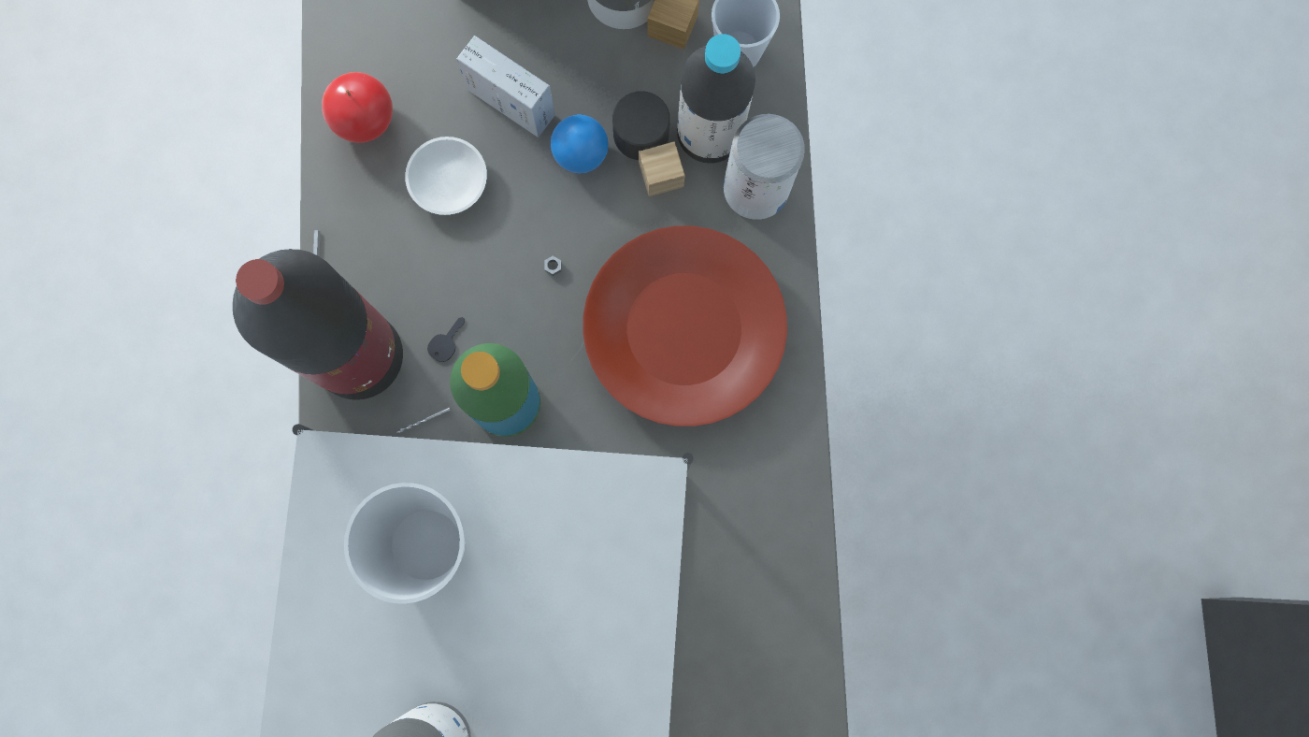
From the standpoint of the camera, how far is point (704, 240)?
116.2 centimetres

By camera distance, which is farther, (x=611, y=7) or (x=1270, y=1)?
(x=1270, y=1)

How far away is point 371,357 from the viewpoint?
3.437ft

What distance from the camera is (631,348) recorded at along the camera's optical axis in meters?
1.159

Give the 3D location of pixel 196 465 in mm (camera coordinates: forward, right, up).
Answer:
(1923, -743, -157)

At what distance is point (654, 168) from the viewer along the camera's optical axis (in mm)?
1156

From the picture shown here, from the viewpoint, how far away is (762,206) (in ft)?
3.733

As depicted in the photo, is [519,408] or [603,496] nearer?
[603,496]

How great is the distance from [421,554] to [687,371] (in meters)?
0.335

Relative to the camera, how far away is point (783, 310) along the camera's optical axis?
1.146 m

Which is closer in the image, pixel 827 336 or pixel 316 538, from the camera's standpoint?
pixel 316 538

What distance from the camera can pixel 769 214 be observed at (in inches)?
46.18

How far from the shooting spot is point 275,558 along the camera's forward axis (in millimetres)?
1900

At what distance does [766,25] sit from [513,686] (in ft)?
2.213

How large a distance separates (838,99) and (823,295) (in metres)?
0.347

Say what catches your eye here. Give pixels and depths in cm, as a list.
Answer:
- plate (684, 325): 116.3 cm
- bottle (496, 389): 98.2 cm

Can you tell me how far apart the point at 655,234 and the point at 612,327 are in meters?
0.101

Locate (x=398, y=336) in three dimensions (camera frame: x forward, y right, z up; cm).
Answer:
(115.9, -25.0, 3.2)
